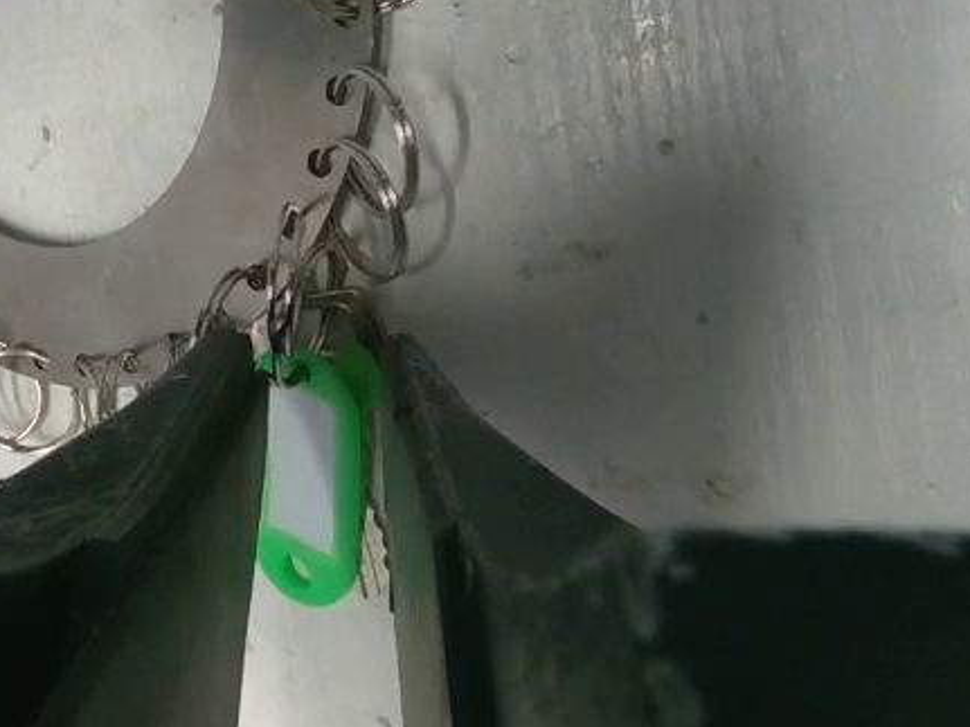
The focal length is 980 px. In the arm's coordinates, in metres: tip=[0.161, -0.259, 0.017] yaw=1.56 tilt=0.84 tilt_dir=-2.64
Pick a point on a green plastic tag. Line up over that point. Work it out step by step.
Green plastic tag: pixel (322, 401)
Where the gripper would land: (340, 337)
Offset right in the picture ≈ -0.002 m
Offset up in the picture ≈ -0.011 m
Picture right, in the arm's axes = (cos(yaw), sin(yaw)) = (cos(1.56), sin(1.56)) = (0.011, 1.000)
Picture up, in the arm's axes = (-sin(yaw), cos(yaw)) = (-1.000, 0.011)
Move = offset right · picture right + offset up · picture up = -0.002 · (0.011, 1.000) + (-0.011) · (-1.000, 0.011) = (0.011, -0.002) m
Goal = tip + move = (0.161, -0.259) + (0.011, -0.002) = (0.172, -0.261) m
Length of the move = √(0.011² + (-0.002)²) = 0.011 m
Lined up before moving (within 0.02 m)? 0.011 < 0.02, so yes
